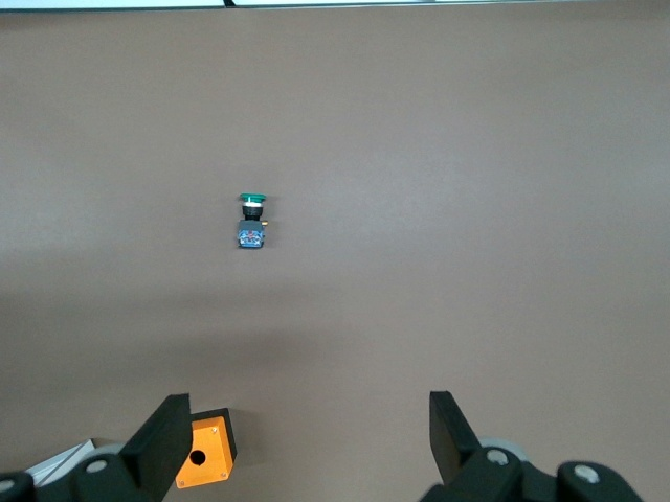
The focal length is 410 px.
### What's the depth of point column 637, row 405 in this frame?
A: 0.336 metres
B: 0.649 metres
B

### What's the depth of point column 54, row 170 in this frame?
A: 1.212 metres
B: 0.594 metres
B

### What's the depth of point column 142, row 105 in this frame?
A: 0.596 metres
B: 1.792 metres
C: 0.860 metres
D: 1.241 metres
A

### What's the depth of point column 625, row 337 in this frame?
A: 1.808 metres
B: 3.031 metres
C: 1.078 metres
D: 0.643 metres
D

